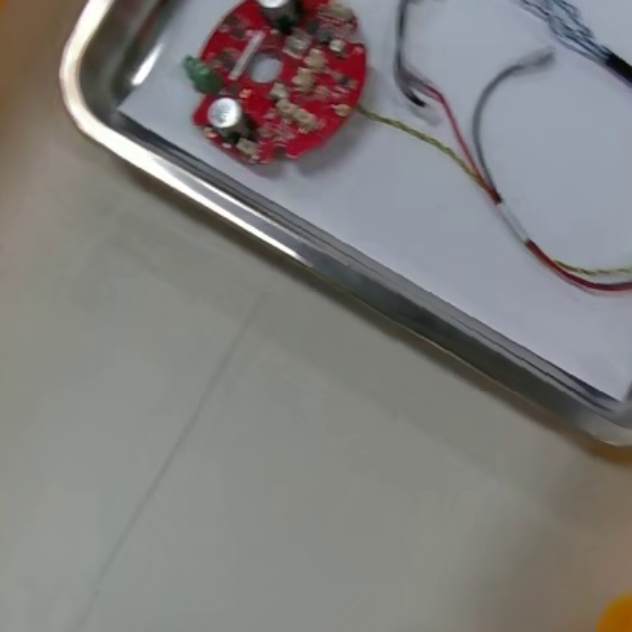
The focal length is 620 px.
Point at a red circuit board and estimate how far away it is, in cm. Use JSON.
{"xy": [325, 69], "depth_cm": 29.2}
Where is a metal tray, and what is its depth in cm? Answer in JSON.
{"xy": [131, 13], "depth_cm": 30.6}
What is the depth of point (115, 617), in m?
0.32
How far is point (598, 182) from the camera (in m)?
0.30
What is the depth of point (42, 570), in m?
0.32
